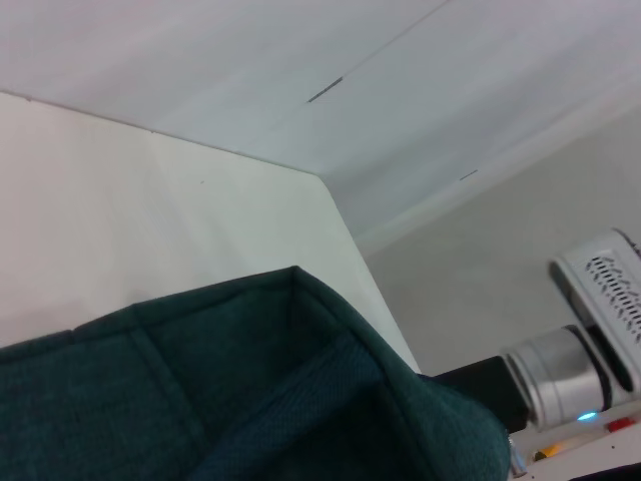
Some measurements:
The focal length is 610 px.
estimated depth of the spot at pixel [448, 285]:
1.440 m
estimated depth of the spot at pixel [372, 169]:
0.919 m
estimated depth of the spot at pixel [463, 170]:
1.160 m
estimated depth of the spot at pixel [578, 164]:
1.326 m
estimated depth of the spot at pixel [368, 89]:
0.647 m
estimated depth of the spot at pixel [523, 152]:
1.216 m
